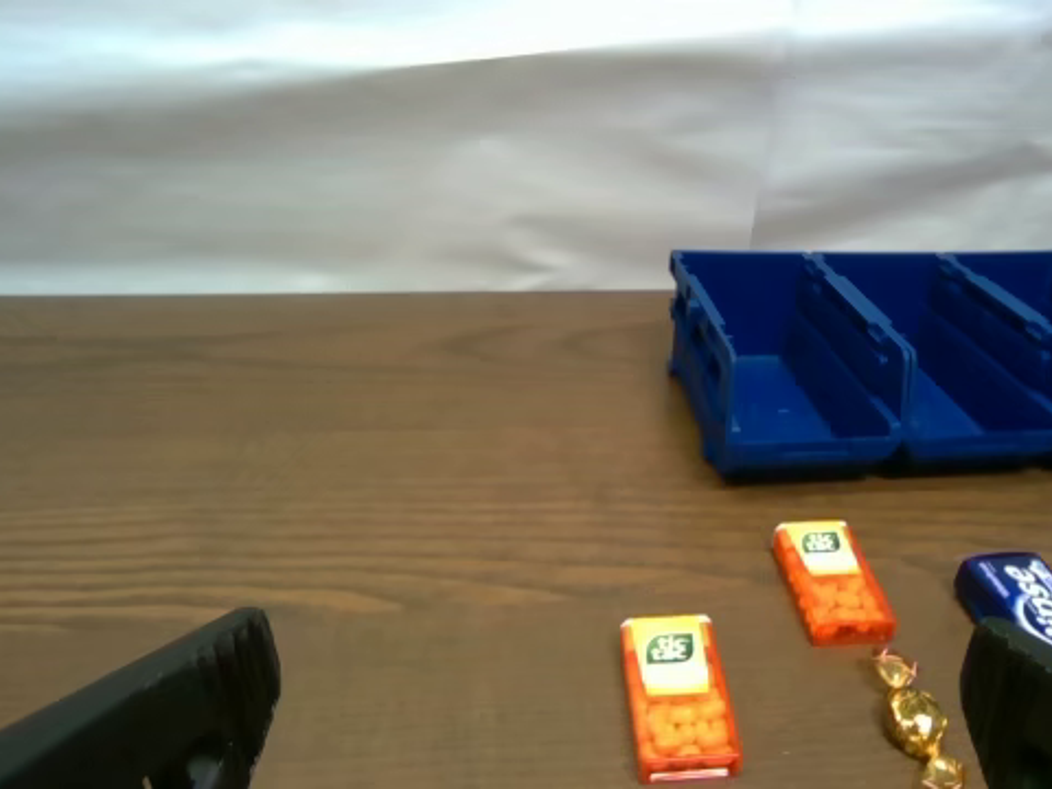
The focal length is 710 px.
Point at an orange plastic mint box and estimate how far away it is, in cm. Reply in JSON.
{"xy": [680, 709], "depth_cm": 26.6}
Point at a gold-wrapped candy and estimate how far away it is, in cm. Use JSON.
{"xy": [915, 719], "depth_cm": 26.8}
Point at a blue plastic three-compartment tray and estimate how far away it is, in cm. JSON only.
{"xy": [958, 358], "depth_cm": 47.1}
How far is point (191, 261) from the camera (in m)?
0.572
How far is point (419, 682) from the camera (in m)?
0.285
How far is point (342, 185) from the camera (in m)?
0.552
